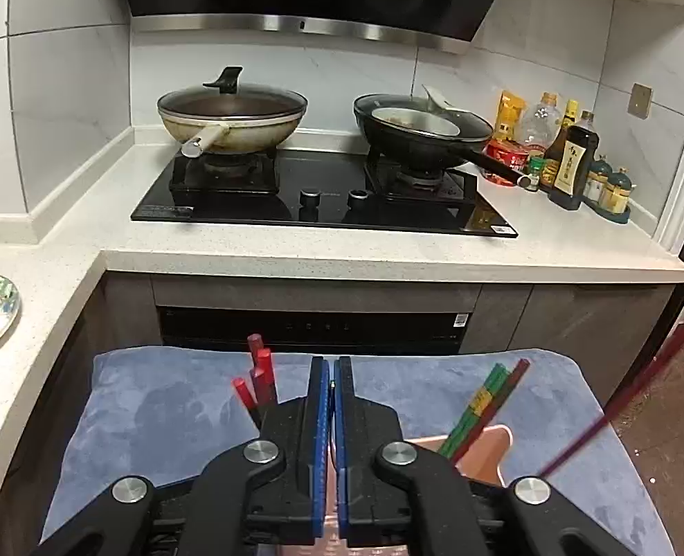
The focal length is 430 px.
pixel (555,534) z-depth:
57 millimetres
pixel (250,75) vs pixel (146,350) closest:
pixel (146,350)
distance camera to pixel (295,505):
71 millimetres
camera depth of pixel (590,194):
1092 millimetres
pixel (93,44) range from camera:
707 millimetres
